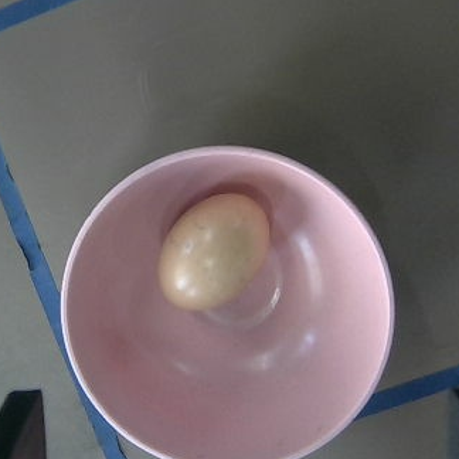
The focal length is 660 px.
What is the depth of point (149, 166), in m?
0.261
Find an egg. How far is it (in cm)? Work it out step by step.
Position in the image: (214, 250)
Edge pixels: (171, 301), (256, 202)
Size in pixels = sqrt((256 - 171)^2 + (301 - 202)^2) = 130 px
True size ≈ 5.8 cm
Depth = focal length * true size / size in pixels = 660 * 5.8 / 130 = 29.4 cm
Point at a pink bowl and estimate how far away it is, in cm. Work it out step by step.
Position in the image: (285, 408)
Edge pixels: (61, 310), (393, 310)
Size in pixels = 393 - 61 = 332 px
True size ≈ 13.5 cm
Depth = focal length * true size / size in pixels = 660 * 13.5 / 332 = 26.8 cm
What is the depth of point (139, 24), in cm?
31.2
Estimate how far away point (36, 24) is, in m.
0.316
